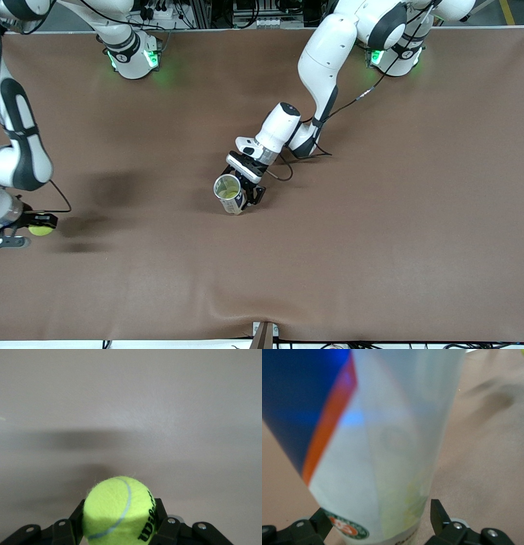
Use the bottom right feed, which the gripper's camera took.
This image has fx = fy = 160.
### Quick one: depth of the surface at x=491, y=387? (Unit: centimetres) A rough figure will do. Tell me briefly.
49 cm, roughly.

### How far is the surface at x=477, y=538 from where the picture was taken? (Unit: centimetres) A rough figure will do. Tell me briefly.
About 10 cm.

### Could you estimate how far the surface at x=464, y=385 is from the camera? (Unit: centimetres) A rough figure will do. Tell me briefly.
Depth: 50 cm.

